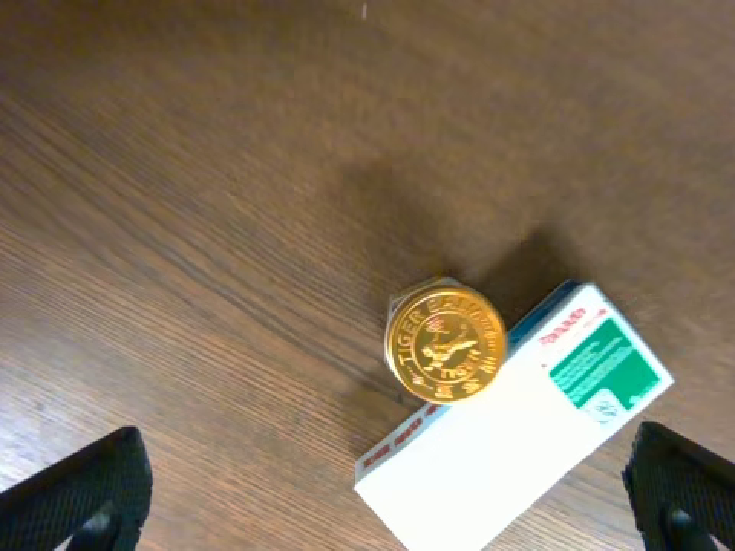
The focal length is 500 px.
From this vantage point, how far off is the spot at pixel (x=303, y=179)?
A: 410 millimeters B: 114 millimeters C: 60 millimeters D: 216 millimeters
D: 216 millimeters
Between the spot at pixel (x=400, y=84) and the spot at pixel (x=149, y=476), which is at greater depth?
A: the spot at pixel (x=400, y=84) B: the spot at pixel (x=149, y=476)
A: the spot at pixel (x=400, y=84)
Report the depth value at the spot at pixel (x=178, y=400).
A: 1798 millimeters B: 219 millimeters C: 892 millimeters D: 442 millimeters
B: 219 millimeters
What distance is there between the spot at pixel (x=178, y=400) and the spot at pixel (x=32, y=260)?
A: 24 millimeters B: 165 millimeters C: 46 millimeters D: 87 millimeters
D: 87 millimeters
